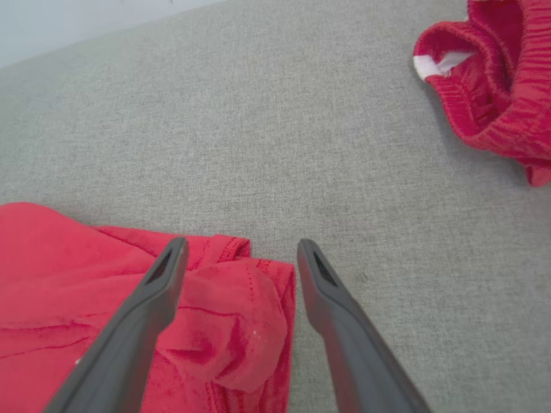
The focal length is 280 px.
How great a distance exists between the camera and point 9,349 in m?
0.15

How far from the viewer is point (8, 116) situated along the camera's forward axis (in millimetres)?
279

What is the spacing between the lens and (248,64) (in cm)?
23.6

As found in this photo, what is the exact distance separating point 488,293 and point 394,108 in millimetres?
121

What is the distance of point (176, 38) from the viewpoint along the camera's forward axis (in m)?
0.28

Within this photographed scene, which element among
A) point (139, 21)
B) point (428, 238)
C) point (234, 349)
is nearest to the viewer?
point (234, 349)

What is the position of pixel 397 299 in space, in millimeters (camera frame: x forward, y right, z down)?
(147, 61, 47)

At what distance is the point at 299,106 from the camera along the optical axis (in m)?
0.21

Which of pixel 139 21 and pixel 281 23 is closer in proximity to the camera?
pixel 281 23

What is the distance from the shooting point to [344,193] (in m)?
0.17

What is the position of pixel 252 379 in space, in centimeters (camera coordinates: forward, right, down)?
(11.7, -1.0, 7.5)

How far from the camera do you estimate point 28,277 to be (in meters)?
0.16

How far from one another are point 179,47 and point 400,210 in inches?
9.61

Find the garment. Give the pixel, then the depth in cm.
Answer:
(223, 310), 12.0 cm

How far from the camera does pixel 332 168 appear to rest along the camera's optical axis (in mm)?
182

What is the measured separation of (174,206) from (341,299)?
0.14 metres

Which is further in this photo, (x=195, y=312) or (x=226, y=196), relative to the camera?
(x=226, y=196)

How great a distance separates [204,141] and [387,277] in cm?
14.8
